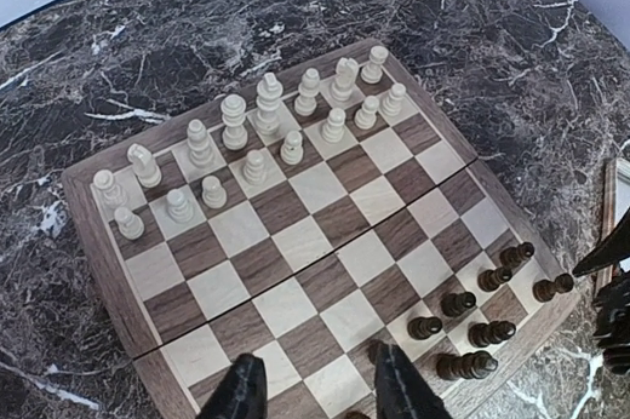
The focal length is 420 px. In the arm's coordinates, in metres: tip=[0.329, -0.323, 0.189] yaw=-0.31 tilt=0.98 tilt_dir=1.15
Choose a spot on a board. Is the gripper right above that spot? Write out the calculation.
Board: at (318, 260)
Where the gripper would land: (281, 373)
Gap right in the image ~ 0.022 m
Gap up in the image ~ 0.072 m
Image right, in the arm's axes = (cos(yaw), sin(yaw)) = (cos(-0.31), sin(-0.31)) = (0.952, -0.305)
Image up, in the arm's axes = (-sin(yaw), cos(yaw)) = (0.305, 0.952)
Move = gap right * image right + gap up * image up = 0.022 * (0.952, -0.305) + 0.072 * (0.305, 0.952) = (0.043, 0.062) m
Target = tip + move = (0.329, -0.323) + (0.043, 0.062) = (0.372, -0.261) m
Length of the move = sqrt(0.043**2 + 0.062**2) = 0.075 m
Lined up (within 0.02 m)? 0.075 >= 0.02, so no
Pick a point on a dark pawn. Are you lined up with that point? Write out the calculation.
Dark pawn: at (482, 334)
Where the gripper would land: (281, 373)
Gap right in the image ~ 0.123 m
Gap up in the image ~ 0.017 m
Image right, in the arm's axes = (cos(yaw), sin(yaw)) = (cos(-0.31), sin(-0.31)) = (0.952, -0.305)
Image up, in the arm's axes = (-sin(yaw), cos(yaw)) = (0.305, 0.952)
Move = gap right * image right + gap up * image up = 0.123 * (0.952, -0.305) + 0.017 * (0.305, 0.952) = (0.122, -0.021) m
Target = tip + move = (0.329, -0.323) + (0.122, -0.021) = (0.451, -0.344) m
Length of the move = sqrt(0.122**2 + (-0.021)**2) = 0.124 m
Lined up (within 0.02 m)? 0.124 >= 0.02, so no
